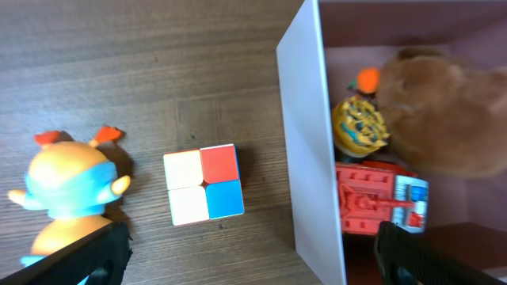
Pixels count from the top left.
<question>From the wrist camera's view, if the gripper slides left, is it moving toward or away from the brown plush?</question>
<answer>away from</answer>
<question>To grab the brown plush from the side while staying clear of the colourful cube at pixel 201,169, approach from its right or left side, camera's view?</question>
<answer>right</answer>
